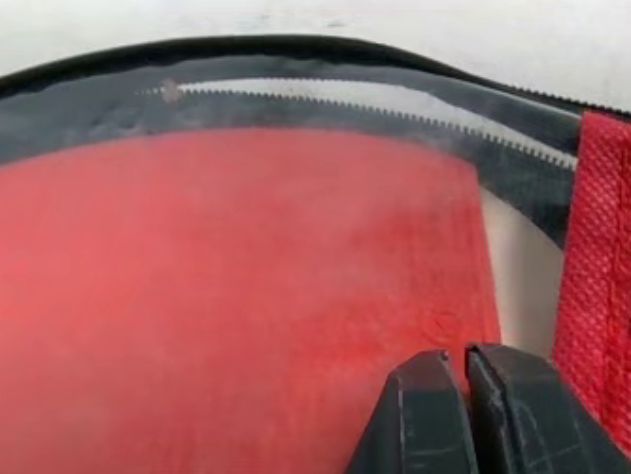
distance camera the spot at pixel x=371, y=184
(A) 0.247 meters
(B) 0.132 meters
(B) 0.132 meters
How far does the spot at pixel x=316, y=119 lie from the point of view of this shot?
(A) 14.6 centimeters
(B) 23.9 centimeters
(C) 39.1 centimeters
(A) 14.6 centimeters
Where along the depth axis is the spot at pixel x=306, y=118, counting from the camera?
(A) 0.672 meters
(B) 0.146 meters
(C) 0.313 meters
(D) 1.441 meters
(B) 0.146 meters
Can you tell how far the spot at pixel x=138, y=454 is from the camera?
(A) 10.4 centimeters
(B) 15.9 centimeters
(A) 10.4 centimeters
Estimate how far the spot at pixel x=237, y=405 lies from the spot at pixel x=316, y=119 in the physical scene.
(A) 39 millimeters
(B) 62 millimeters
(B) 62 millimeters
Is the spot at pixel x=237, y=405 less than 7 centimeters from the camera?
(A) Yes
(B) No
(B) No
